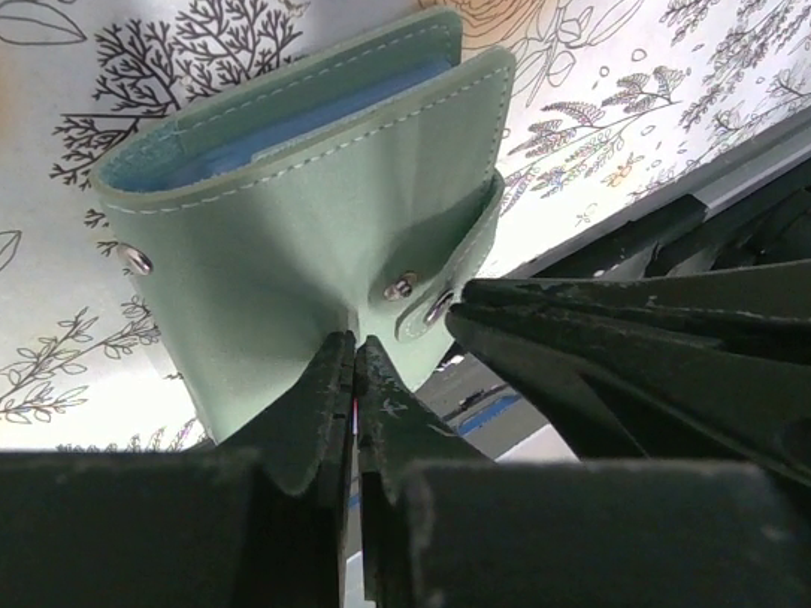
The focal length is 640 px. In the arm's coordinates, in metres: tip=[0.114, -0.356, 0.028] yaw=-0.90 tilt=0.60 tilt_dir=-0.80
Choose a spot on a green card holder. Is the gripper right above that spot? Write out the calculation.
Green card holder: at (308, 197)
Where the gripper would land: (311, 297)
Gap right in the image ≈ -0.009 m
Gap up in the image ≈ 0.051 m
Image right, in the arm's axes = (cos(yaw), sin(yaw)) = (cos(-0.90), sin(-0.90)) = (0.622, -0.783)
Image up, in the arm's axes = (-sin(yaw), cos(yaw)) = (0.783, 0.622)
Move = gap right · image right + gap up · image up = -0.009 · (0.622, -0.783) + 0.051 · (0.783, 0.622) = (0.034, 0.039) m
Target = tip + move = (0.114, -0.356) + (0.034, 0.039) = (0.148, -0.317) m
Distance to move = √(0.034² + 0.039²) = 0.052 m
Lined up (within 0.02 m)? 0.052 ≥ 0.02, so no
